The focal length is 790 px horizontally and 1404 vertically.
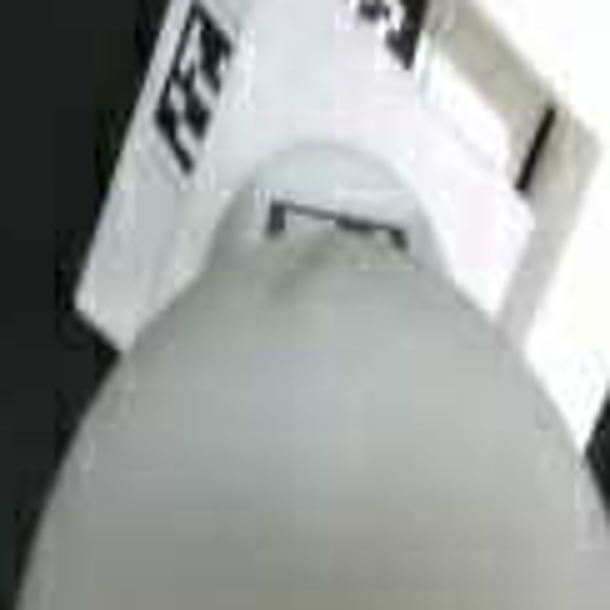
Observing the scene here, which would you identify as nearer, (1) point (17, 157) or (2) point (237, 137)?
(2) point (237, 137)

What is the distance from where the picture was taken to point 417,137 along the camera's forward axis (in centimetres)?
13.9

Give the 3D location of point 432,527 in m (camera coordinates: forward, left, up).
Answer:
(0.068, -0.011, -0.011)

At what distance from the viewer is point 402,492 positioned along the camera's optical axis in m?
0.07

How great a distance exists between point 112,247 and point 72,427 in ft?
0.12

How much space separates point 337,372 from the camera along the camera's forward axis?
0.07 metres

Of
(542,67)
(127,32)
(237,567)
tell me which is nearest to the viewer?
(237,567)

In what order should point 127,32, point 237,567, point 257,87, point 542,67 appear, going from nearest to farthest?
point 237,567 < point 257,87 < point 542,67 < point 127,32

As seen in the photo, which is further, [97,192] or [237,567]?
[97,192]

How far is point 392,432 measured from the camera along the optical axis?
70 mm

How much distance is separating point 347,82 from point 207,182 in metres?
0.03

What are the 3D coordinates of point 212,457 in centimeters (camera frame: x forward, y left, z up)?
(6.9, 0.8, -0.8)

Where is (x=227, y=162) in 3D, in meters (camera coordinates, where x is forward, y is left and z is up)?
(0.137, 0.014, 0.014)

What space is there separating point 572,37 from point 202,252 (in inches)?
3.39

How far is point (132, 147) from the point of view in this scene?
0.618 feet

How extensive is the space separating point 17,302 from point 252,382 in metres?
0.15

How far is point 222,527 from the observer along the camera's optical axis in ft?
0.22

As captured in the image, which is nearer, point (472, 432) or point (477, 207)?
point (472, 432)

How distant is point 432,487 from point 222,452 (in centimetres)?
1.8

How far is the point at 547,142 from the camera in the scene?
0.613 feet

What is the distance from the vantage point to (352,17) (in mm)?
135

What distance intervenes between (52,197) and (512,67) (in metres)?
0.12

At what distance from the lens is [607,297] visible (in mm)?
181
